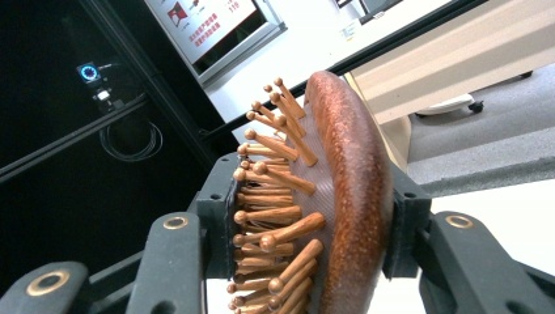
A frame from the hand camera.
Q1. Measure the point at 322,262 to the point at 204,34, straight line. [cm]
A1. ~149.3 cm

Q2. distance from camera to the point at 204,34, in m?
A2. ~1.384 m

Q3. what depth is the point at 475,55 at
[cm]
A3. ~103.0 cm

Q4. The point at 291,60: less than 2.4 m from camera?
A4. yes

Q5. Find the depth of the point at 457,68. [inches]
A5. ~42.4 in

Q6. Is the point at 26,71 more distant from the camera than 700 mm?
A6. yes

